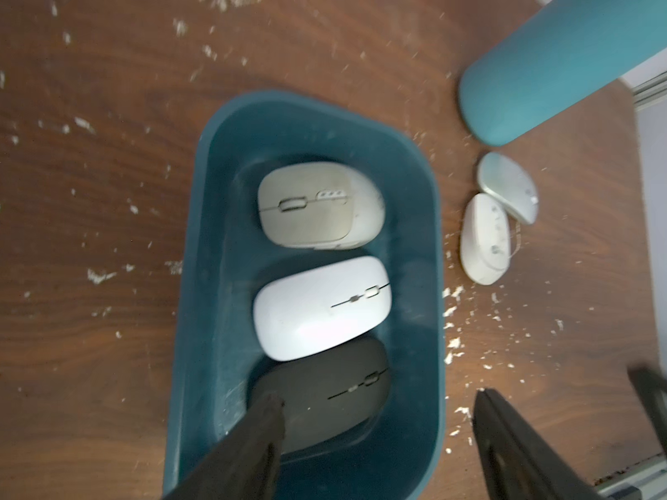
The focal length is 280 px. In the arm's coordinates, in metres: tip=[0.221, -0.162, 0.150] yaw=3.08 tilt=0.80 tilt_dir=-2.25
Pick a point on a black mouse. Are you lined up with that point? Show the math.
Black mouse: at (333, 386)
Going straight down, the gripper lands at: (290, 350)
Gap right in the picture ≈ 0.031 m
Gap up in the picture ≈ -0.025 m
Picture right, in the arm's axes = (cos(yaw), sin(yaw)) = (cos(3.08), sin(3.08)) = (-0.998, 0.062)
Picture up, in the arm's axes = (-sin(yaw), cos(yaw)) = (-0.062, -0.998)
Move = gap right × picture right + gap up × picture up = 0.031 × (-0.998, 0.062) + (-0.025) × (-0.062, -0.998) = (-0.029, 0.027) m
Target = tip + move = (0.221, -0.162) + (-0.029, 0.027) = (0.192, -0.135) m
Distance to move = √((-0.029)² + 0.027²) = 0.040 m
Lined up (within 0.02 m)? 0.040 ≥ 0.02, so no
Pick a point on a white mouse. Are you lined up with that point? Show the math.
White mouse: at (317, 308)
Going straight down, the gripper lands at: (290, 350)
Gap right in the picture ≈ 0.015 m
Gap up in the picture ≈ 0.026 m
Picture right, in the arm's axes = (cos(yaw), sin(yaw)) = (cos(3.08), sin(3.08)) = (-0.998, 0.062)
Picture up, in the arm's axes = (-sin(yaw), cos(yaw)) = (-0.062, -0.998)
Move = gap right × picture right + gap up × picture up = 0.015 × (-0.998, 0.062) + 0.026 × (-0.062, -0.998) = (-0.017, -0.025) m
Target = tip + move = (0.221, -0.162) + (-0.017, -0.025) = (0.204, -0.187) m
Distance to move = √((-0.017)² + (-0.025)²) = 0.030 m
Lined up (within 0.02 m)? 0.030 ≥ 0.02, so no
